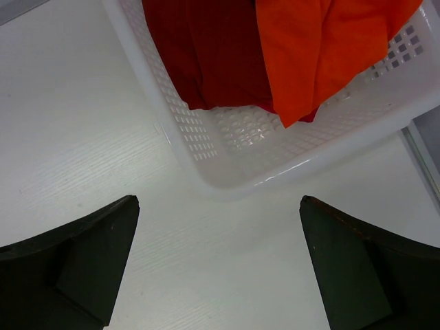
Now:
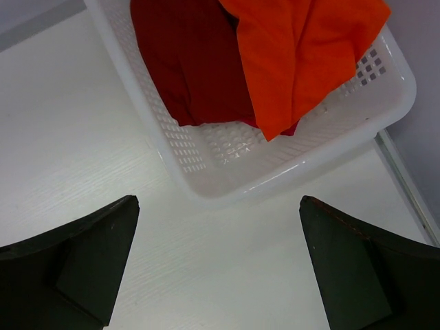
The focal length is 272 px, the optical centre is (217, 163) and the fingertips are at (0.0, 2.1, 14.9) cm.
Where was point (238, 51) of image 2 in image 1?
[257, 27]
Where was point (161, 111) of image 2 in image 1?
[171, 93]
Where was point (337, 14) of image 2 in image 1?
out of view
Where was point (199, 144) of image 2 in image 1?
[210, 129]
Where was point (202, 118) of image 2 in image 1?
[214, 101]
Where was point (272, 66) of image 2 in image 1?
[295, 44]
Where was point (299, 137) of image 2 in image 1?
[319, 124]
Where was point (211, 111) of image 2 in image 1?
[224, 93]
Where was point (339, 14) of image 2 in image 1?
out of view
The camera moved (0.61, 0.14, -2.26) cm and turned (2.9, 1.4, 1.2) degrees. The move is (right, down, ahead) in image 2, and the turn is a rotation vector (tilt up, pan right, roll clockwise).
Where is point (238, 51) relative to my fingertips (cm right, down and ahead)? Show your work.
Match in image 1: (257, 27)
Lens distortion: small
Without the rotation = (257, 27) rotated by (-2.9, -1.4, -1.2) degrees = (247, 43)
Parallax in x = 247 - 238 = 9 px, too small to triangulate
Depth ≈ 29.0 cm
Right of the camera = (x - centre x) × depth / focal length = (238 - 217) × 29.0 / 272 = 2.2 cm
Down from the camera = (y - centre y) × depth / focal length = (51 - 163) × 29.0 / 272 = -11.9 cm
From the fingertips = (right, down, depth) - fingertips = (2.2, -11.9, 29.0) - (0.0, 2.1, 14.9) = (2.2, -14.0, 14.1) cm
Between the fingers? no
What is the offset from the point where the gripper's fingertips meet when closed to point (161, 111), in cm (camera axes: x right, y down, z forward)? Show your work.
Match in image 1: (171, 93)
Lens distortion: small
Without the rotation = (171, 93) rotated by (-2.9, -1.4, -1.2) degrees = (163, 108)
Parallax in y = 108 - 111 = -3 px, too small to triangulate
Depth ≈ 29.8 cm
Right of the camera = (x - centre x) × depth / focal length = (161 - 217) × 29.8 / 272 = -6.1 cm
Down from the camera = (y - centre y) × depth / focal length = (111 - 163) × 29.8 / 272 = -5.7 cm
From the fingertips = (right, down, depth) - fingertips = (-6.1, -5.7, 29.8) - (0.0, 2.1, 14.9) = (-6.1, -7.8, 14.9) cm
Between the fingers? no
